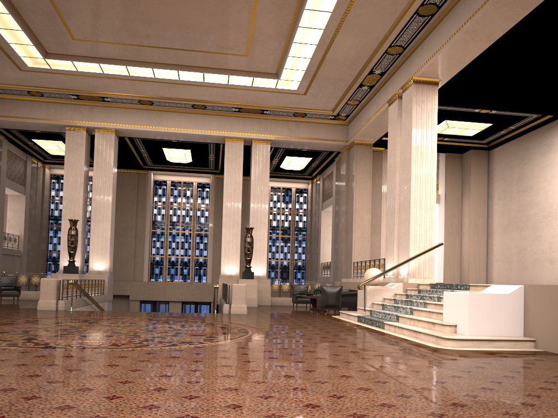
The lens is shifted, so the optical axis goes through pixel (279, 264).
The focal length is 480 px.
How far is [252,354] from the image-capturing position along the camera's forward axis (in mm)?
5837

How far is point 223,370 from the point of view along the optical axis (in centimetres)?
473

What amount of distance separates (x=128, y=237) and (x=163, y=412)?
72.7 feet

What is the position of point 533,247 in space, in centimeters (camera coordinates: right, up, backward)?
(863, 57, -1630)

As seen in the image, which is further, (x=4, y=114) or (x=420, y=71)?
(x=4, y=114)

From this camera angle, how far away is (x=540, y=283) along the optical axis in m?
15.9

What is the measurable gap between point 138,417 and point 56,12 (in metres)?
12.4

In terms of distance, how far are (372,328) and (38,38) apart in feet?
39.2

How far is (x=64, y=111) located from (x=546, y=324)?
55.3ft

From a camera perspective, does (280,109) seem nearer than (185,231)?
Yes

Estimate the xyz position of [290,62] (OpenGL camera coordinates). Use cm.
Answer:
(34, 589, -1404)

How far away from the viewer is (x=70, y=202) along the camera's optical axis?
1744 centimetres

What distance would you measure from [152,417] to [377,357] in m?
3.49

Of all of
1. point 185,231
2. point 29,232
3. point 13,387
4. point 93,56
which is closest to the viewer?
point 13,387

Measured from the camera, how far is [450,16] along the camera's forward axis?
10.8m

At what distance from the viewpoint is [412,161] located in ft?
41.0

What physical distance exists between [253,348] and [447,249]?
588 inches

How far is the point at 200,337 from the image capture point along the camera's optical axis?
7.52 metres

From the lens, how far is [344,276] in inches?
739

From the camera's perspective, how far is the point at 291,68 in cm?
1443

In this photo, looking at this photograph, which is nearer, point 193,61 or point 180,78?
point 193,61

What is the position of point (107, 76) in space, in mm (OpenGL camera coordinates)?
(-5486, 6012, -15369)

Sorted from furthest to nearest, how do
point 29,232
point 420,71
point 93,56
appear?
point 29,232 → point 93,56 → point 420,71
